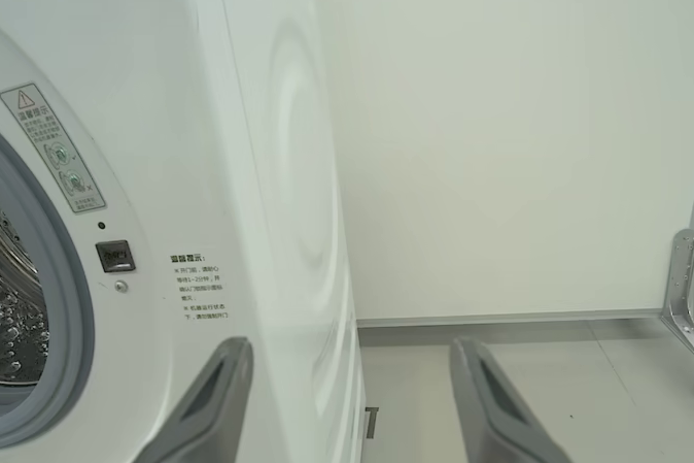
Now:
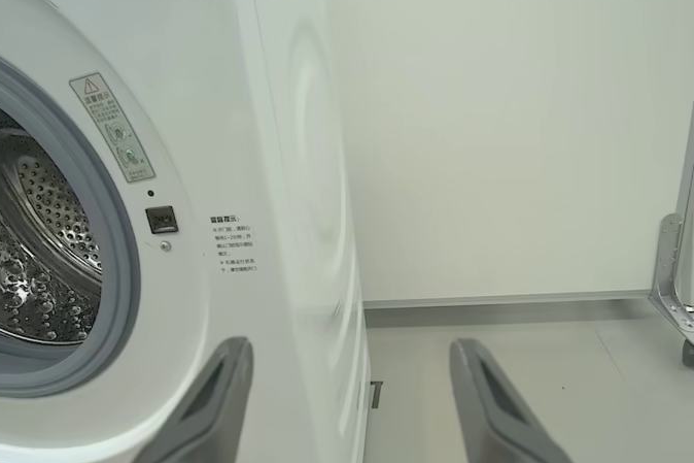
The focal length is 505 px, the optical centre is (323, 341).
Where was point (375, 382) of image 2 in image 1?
[370, 408]
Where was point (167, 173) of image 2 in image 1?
[118, 203]
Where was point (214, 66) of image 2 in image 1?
[171, 76]
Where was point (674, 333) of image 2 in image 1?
[688, 356]
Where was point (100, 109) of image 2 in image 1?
[37, 127]
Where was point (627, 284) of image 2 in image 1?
[636, 302]
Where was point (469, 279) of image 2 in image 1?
[469, 298]
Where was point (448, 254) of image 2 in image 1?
[447, 271]
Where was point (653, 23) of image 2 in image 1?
[668, 26]
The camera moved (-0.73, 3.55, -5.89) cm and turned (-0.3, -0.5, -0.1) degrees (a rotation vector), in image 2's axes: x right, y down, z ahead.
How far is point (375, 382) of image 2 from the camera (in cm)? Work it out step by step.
Same point in image 1: (370, 408)
Lens distortion: small
Without the rotation = (370, 408) rotated by (0.3, 0.5, 0.1) degrees = (374, 405)
Parallax in y = 405 - 382 = 23 px
Pixels from centre = 405 - 341 = 64 px
Depth = (focal length * move down - pixels from centre * move ahead) / parallax = (505 * 3.55 - 64 * (-5.89)) / 23 = (1792.75 - (-376.96)) / 23 = 2169.71 / 23 = 94.3 cm
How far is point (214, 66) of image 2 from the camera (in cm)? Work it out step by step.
Same point in image 1: (171, 76)
Lens distortion: small
Without the rotation = (171, 76) rotated by (0.3, 0.5, 0.1) degrees = (176, 73)
Parallax in x = 176 - 214 = -38 px
Pixels from centre = 176 - 323 = -147 px
Depth = (focal length * move right - pixels from centre * move ahead) / parallax = (505 * (-0.73) - (-147) * (-5.89)) / (-38) = (-368.65 - 865.83) / (-38) = -1234.48 / (-38) = 32.5 cm
